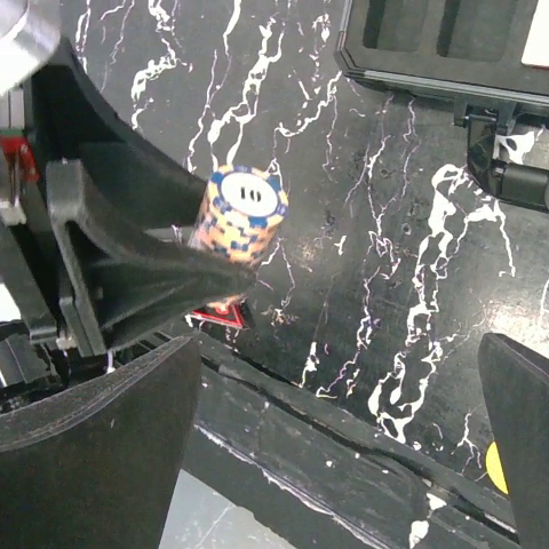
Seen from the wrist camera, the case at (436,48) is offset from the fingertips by six centimetres to the right.
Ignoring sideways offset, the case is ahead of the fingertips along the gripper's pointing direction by twenty-two centimetres.
